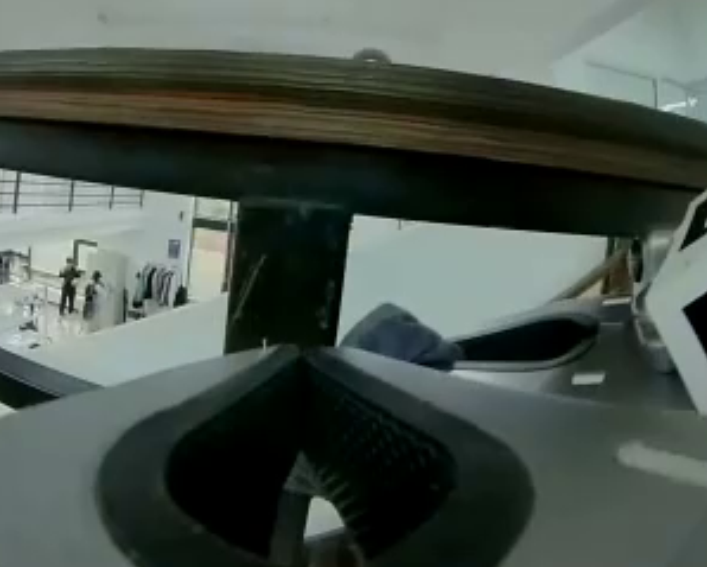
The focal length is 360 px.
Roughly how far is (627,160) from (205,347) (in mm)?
1832

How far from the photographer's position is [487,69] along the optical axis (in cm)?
320.7

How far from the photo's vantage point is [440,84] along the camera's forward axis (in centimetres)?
14.6

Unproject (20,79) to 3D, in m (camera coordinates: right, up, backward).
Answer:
(-0.184, 0.100, -0.123)

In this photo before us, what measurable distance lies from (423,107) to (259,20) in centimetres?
519.5

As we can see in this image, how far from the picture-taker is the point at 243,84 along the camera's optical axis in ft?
0.451

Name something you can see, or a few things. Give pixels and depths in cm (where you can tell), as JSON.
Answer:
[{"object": "handrail", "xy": [238, 110], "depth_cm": 14.1}, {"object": "dark baluster post", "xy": [283, 271]}]

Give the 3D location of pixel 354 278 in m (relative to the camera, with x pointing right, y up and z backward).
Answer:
(0.007, 0.020, -1.696)

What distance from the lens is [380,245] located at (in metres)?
1.674

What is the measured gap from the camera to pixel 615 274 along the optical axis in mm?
1773

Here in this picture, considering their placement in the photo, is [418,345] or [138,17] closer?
[418,345]

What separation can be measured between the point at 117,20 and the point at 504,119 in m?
5.955

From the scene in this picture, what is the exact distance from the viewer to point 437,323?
1.757 meters

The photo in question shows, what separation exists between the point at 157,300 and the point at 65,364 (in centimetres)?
599.7

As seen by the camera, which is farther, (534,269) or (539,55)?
(539,55)

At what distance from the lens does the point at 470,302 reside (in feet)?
5.728

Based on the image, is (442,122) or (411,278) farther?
(411,278)

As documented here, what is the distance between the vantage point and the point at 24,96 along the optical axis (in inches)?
4.99
